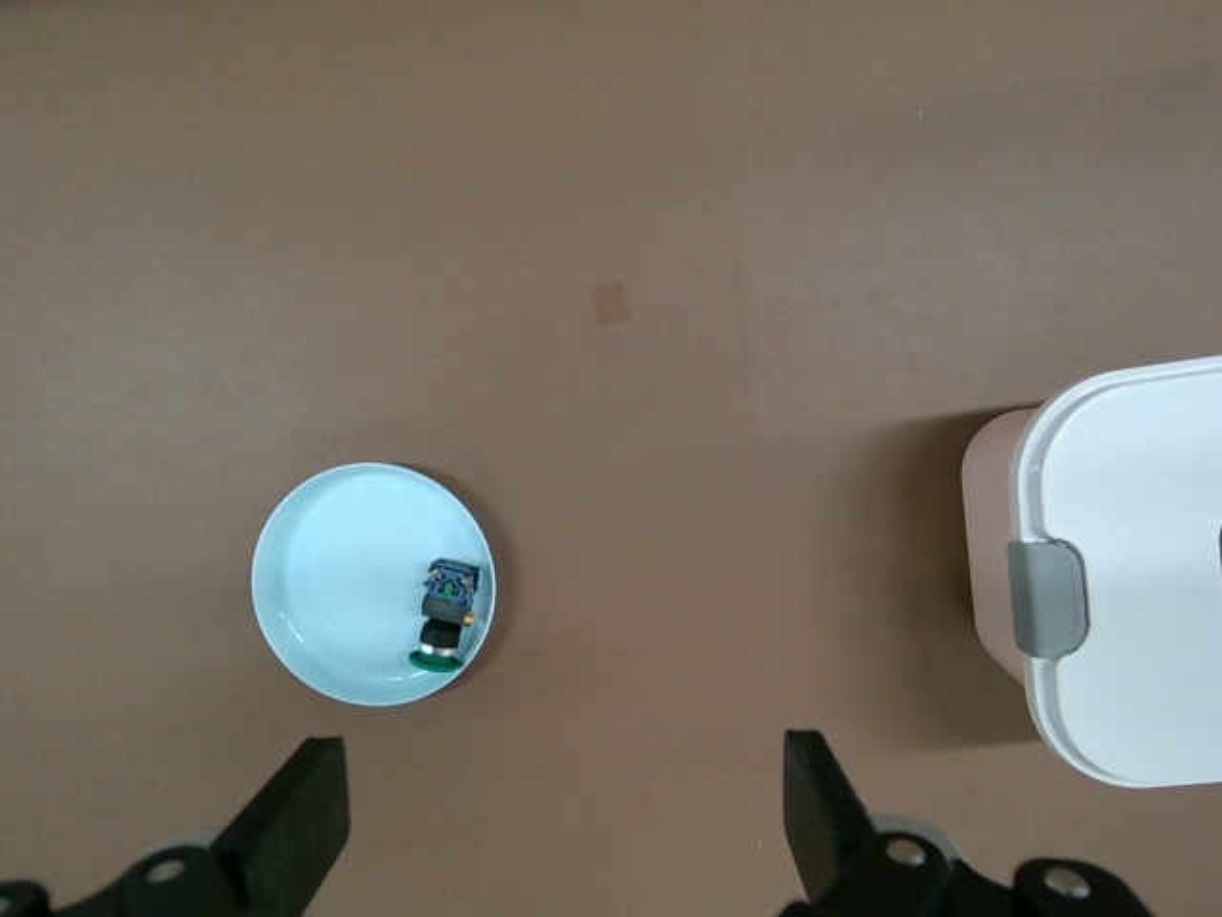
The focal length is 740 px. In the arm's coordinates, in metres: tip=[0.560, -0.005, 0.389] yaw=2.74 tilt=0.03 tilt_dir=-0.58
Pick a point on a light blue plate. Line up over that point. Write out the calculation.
Light blue plate: pixel (346, 549)
Going straight down, the gripper lands at: (621, 506)
Error right in the image ~ -0.211 m
Error up in the image ~ -0.030 m
Image right, in the arm's axes = (cos(yaw), sin(yaw)) = (cos(2.74), sin(2.74)) = (-0.920, 0.391)
Image up, in the arm's axes = (-sin(yaw), cos(yaw)) = (-0.391, -0.920)
Move = error right * image right + error up * image up = -0.211 * (-0.920, 0.391) + (-0.030) * (-0.391, -0.920) = (0.206, -0.055) m
Target = tip + move = (0.560, -0.005) + (0.206, -0.055) = (0.766, -0.060) m
Distance to move = sqrt(0.206**2 + (-0.055)**2) = 0.213 m
Lined up before moving (within 0.02 m)? 0.213 >= 0.02, so no
